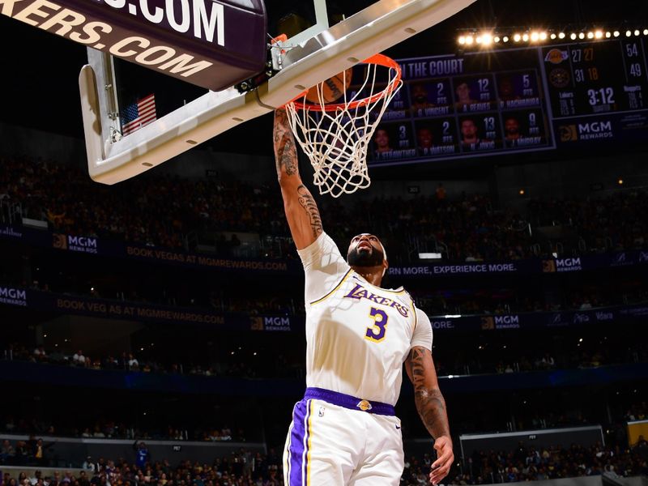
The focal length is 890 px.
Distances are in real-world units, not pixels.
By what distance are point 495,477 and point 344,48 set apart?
24080 millimetres

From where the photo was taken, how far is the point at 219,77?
14.3ft

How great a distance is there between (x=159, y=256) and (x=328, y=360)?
24.1 meters

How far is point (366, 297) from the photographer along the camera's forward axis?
4.75 metres

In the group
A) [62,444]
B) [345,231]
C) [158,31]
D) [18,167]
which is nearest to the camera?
[158,31]

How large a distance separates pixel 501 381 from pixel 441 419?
87.6 feet

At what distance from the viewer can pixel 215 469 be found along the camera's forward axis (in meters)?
24.3

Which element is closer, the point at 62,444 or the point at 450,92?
the point at 62,444

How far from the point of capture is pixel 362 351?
4.56 m

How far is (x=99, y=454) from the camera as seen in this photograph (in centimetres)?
2392

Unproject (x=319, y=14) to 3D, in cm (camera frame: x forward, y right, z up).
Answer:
(451, -2, 116)

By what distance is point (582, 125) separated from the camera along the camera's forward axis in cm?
2980

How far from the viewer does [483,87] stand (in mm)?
30000

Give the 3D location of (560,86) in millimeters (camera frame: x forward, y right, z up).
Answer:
(29578, 7852, 5212)

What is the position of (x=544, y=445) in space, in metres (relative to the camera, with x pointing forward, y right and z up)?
(30.06, 7.46, -6.83)

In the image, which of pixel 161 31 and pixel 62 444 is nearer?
pixel 161 31

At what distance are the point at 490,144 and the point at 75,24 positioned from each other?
1065 inches

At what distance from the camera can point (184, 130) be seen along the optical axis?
462 centimetres

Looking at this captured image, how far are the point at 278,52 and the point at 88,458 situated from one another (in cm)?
1961

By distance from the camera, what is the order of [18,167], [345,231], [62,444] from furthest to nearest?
[345,231], [18,167], [62,444]

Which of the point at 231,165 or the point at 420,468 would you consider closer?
the point at 420,468

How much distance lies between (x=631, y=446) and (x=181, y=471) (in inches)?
607

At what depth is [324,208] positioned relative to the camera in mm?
35219
